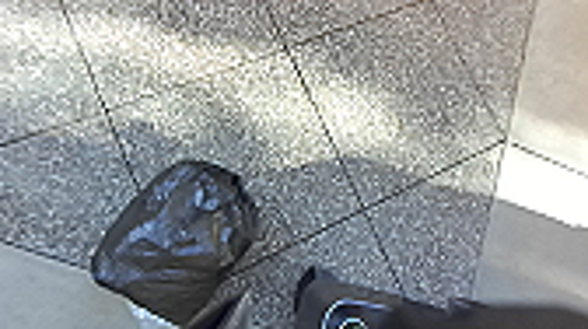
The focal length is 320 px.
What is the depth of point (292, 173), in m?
0.925
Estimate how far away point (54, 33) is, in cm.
87.9
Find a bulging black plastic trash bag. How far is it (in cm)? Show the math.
Pixel: (180, 236)
Endpoints: (133, 299), (227, 173)
Size in the image = √((227 - 133)² + (299 - 173)²) = 157 px
Physical size ≈ 31.1 cm
Depth = focal length × physical size / size in the image = 320 × 31.1 / 157 = 63.4 cm
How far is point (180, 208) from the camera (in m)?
0.638
